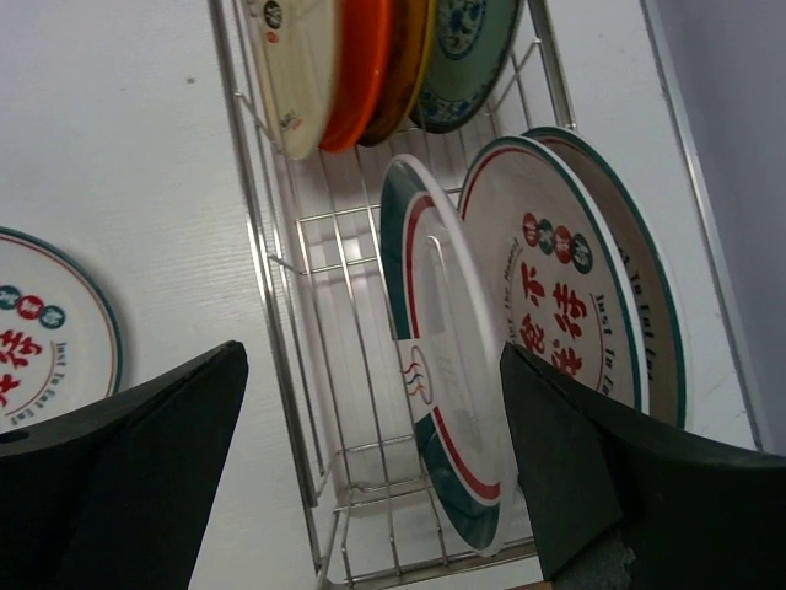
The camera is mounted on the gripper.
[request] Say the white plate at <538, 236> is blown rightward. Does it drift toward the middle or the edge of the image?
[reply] the edge
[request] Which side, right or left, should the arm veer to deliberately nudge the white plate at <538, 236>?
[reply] right
